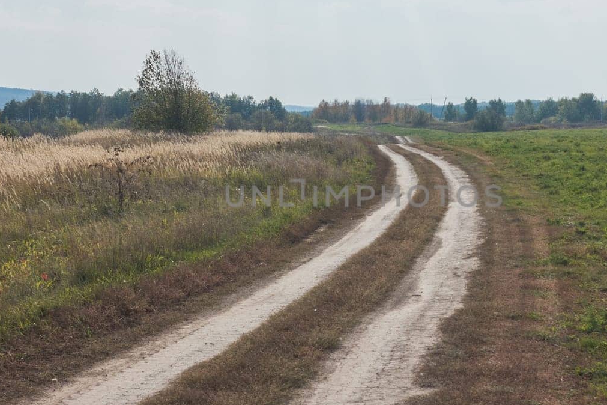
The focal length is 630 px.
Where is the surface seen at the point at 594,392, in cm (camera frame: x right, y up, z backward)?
(308, -201, -646)

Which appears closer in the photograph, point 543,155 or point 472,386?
point 472,386

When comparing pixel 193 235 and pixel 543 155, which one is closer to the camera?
pixel 193 235

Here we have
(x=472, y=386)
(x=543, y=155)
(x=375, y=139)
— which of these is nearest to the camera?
(x=472, y=386)

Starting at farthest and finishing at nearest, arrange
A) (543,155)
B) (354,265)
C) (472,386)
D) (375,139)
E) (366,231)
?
(375,139) > (543,155) > (366,231) > (354,265) > (472,386)

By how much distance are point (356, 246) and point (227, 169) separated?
9.55m

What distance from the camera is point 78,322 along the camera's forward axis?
30.6 feet

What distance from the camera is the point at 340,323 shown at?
30.8 ft

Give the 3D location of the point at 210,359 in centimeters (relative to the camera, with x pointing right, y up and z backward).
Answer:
(-114, -195, -801)

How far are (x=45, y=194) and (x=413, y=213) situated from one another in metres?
10.5

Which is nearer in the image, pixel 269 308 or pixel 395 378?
pixel 395 378

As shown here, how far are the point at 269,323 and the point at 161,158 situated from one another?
15251mm

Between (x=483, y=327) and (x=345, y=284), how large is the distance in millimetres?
3162

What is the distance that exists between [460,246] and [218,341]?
24.9 feet

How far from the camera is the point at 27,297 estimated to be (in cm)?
992

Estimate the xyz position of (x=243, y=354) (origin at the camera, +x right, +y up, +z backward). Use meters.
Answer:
(-0.74, -1.91, -8.09)

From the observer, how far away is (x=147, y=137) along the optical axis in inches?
1401

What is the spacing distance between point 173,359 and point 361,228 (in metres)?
9.99

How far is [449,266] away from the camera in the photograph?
41.9ft

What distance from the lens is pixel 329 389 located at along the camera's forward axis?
7080 millimetres

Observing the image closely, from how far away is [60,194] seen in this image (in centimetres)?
1735

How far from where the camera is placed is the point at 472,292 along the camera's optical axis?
10699 mm

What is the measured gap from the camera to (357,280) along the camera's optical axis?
11.8 metres
